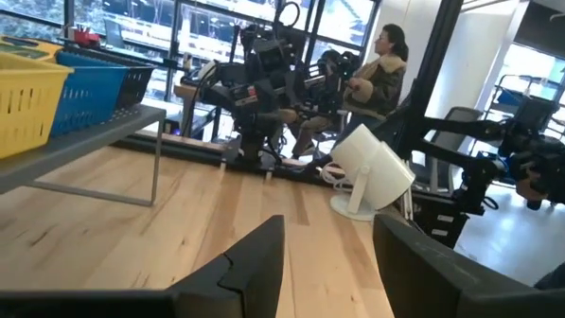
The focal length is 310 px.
how far left-right is the blue bin at (93, 84) relative to the hand
(Unit: centimetres)
=> 19.7 centimeters left or so.
How should I move — left/right, up/down — so the gripper aims at the yellow bin at (32, 79) (centimetres)?
=> Approximately 17.4 centimeters left and 4.6 centimeters up.
Need the vertical delta between the gripper's pointing axis and the blue bin at (93, 84) in end-effector coordinates. (Unit: centimetres)
=> About 3.8 centimeters up.
If the gripper moves 7 centimeters in the direction it points, is it still short of the blue bin at (93, 84), or not?
=> yes
